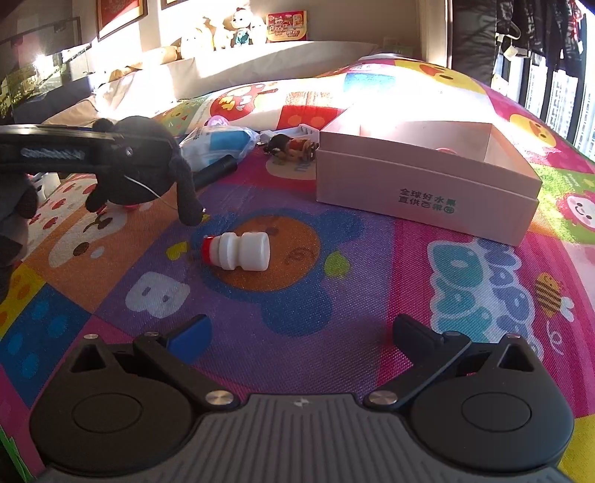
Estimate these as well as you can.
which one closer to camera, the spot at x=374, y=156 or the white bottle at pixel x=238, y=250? white bottle at pixel x=238, y=250
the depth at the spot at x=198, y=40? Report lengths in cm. 132.1
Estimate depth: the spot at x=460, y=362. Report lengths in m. 0.072
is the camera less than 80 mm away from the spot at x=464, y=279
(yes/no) no
